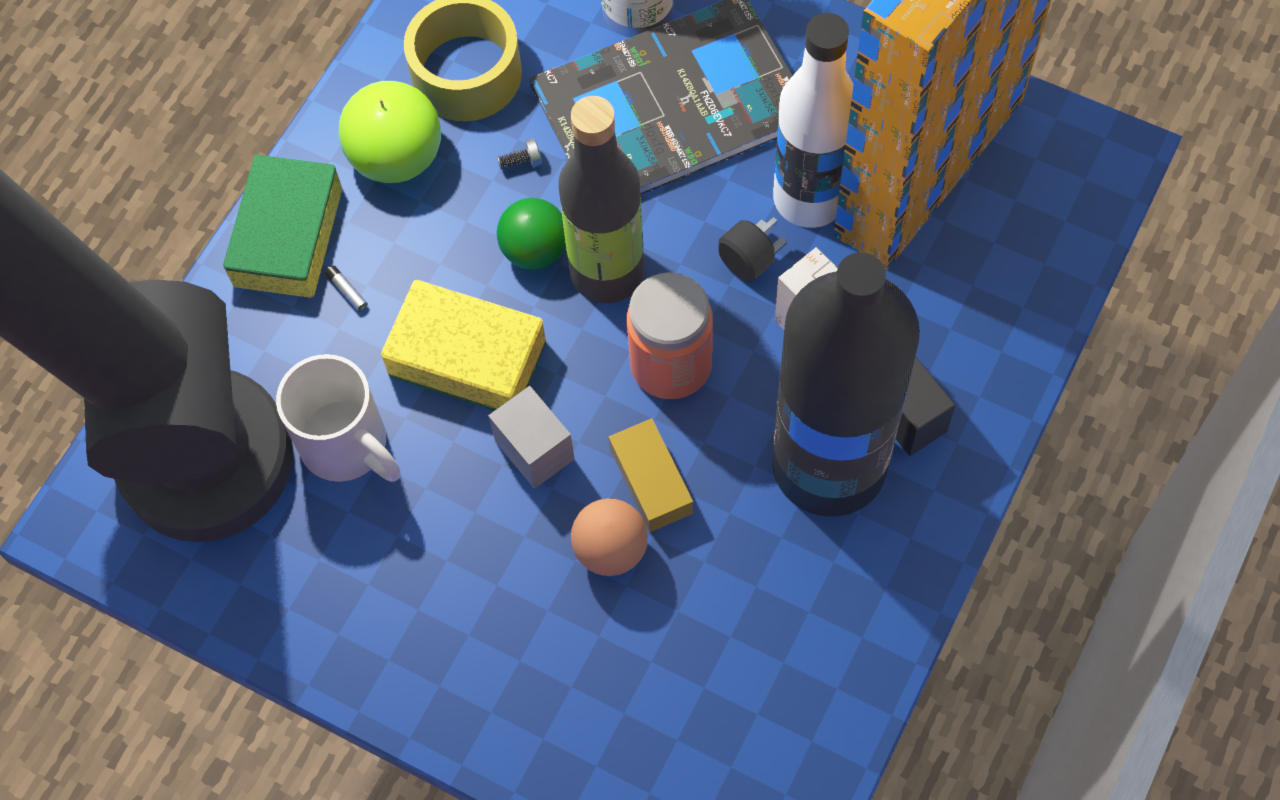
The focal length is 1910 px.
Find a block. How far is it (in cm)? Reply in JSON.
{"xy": [651, 475], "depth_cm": 143.0}
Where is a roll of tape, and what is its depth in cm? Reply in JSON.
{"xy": [454, 25], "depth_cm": 160.8}
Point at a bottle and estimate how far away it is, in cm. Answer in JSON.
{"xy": [842, 386], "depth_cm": 122.6}
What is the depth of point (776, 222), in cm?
150.8
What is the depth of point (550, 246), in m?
1.493
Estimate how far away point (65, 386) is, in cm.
243.5
